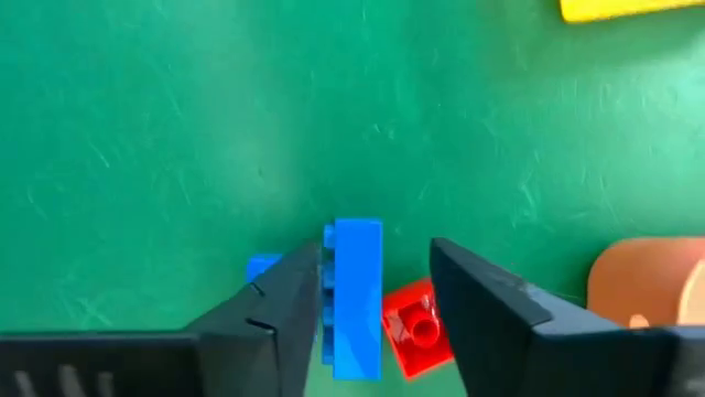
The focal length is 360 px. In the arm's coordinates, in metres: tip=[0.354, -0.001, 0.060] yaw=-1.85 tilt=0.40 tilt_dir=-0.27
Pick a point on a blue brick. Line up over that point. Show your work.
Blue brick: at (353, 300)
Where the gripper would land: (382, 256)
Gap right in the picture ≈ -0.010 m
Gap up in the picture ≈ -0.013 m
Picture right, in the arm's axes = (cos(yaw), sin(yaw)) = (cos(-1.85), sin(-1.85)) = (-0.276, -0.961)
Picture up, in the arm's axes = (-sin(yaw), cos(yaw)) = (0.961, -0.276)
Move = gap right × picture right + gap up × picture up = -0.010 × (-0.276, -0.961) + (-0.013) × (0.961, -0.276) = (-0.010, 0.013) m
Goal = tip + move = (0.354, -0.001) + (-0.010, 0.013) = (0.344, 0.012) m
Distance to move = √((-0.010)² + 0.013²) = 0.016 m
Lined up already (within 0.02 m)? 0.016 < 0.02, so yes
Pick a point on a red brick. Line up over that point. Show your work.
Red brick: at (416, 326)
Where the gripper would land: (382, 256)
Gap right in the picture ≈ 0.018 m
Gap up in the picture ≈ -0.035 m
Picture right, in the arm's axes = (cos(yaw), sin(yaw)) = (cos(-1.85), sin(-1.85)) = (-0.276, -0.961)
Picture up, in the arm's axes = (-sin(yaw), cos(yaw)) = (0.961, -0.276)
Move = gap right × picture right + gap up × picture up = 0.018 × (-0.276, -0.961) + (-0.035) × (0.961, -0.276) = (-0.039, -0.008) m
Goal = tip + move = (0.354, -0.001) + (-0.039, -0.008) = (0.315, -0.009) m
Distance to move = √((-0.039)² + (-0.008)²) = 0.040 m
Lined up already (within 0.02 m)? 0.040 ≥ 0.02, so no
